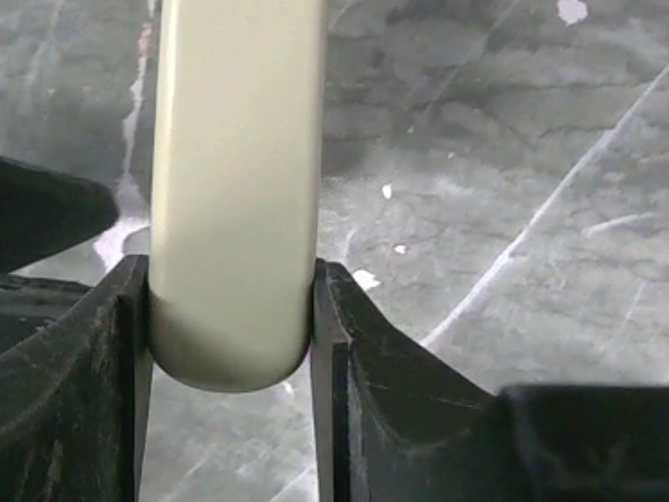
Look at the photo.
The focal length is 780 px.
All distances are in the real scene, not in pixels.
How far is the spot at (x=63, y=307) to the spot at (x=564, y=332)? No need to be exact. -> About 5 in
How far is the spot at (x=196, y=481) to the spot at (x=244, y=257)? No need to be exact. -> About 7 in
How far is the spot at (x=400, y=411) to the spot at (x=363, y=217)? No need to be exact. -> About 6 in
